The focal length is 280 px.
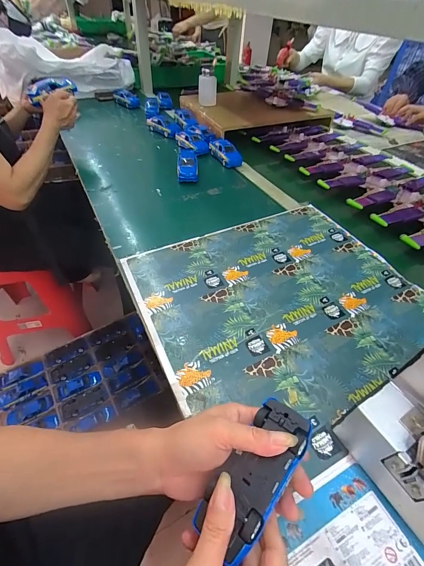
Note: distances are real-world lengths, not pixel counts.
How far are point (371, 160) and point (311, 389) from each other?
28.91 inches

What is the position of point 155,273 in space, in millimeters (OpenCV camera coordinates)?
(-102, -17, 510)

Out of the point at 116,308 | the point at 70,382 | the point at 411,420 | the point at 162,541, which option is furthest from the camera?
the point at 116,308

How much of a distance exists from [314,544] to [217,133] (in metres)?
0.945

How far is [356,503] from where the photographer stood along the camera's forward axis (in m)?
0.290

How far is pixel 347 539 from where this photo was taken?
0.890 feet

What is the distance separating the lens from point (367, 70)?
4.517 ft

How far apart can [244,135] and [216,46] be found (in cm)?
126.8

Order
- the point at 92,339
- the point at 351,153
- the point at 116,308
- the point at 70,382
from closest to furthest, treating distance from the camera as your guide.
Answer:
1. the point at 351,153
2. the point at 70,382
3. the point at 92,339
4. the point at 116,308

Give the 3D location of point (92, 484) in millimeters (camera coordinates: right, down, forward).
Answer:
(-117, 197, 275)

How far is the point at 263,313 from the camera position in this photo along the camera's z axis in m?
0.452

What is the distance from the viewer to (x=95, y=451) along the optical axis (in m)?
0.283

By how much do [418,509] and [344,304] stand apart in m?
0.274

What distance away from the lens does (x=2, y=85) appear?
1.198 m

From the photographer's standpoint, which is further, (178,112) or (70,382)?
(178,112)

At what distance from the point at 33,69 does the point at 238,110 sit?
0.898 meters

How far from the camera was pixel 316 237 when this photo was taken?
58.8 centimetres

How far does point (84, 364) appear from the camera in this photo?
3.190ft

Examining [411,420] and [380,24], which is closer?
[411,420]

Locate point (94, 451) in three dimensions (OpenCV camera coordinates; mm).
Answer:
(-119, 170, 284)

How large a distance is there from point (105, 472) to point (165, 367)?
139 mm

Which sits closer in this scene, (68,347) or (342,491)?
(342,491)

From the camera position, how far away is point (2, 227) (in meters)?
0.759
